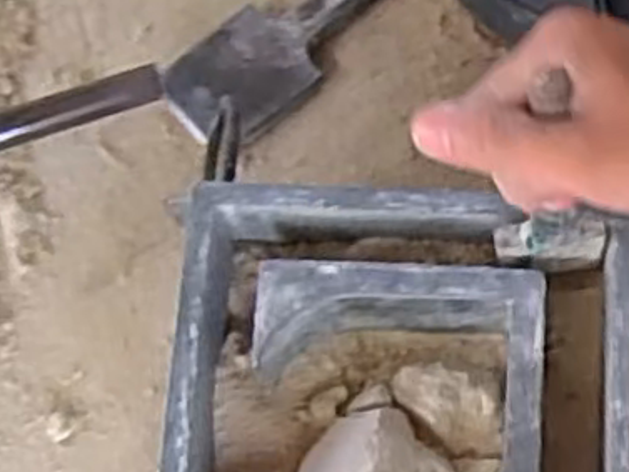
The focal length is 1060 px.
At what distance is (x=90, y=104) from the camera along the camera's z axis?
2.343ft

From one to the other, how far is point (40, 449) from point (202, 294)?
202 millimetres

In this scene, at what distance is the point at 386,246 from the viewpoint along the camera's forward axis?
580 millimetres

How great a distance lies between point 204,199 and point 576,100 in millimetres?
252

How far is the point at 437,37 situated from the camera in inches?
28.36

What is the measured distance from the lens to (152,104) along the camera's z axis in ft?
2.41

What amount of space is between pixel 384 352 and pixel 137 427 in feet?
0.57

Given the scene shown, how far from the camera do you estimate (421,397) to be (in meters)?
0.56

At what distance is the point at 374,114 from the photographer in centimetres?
71.7

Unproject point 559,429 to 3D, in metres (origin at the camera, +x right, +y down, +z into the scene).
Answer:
(0.127, 0.101, 0.537)

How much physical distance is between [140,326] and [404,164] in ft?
0.65

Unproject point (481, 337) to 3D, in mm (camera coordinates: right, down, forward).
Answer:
(94, 57, 592)

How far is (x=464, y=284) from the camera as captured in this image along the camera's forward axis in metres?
0.53

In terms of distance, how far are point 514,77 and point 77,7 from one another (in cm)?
50.1

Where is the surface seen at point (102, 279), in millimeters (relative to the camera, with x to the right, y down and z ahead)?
(-134, 29, 712)

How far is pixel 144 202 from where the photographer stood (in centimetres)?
72.6

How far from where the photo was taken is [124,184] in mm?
733
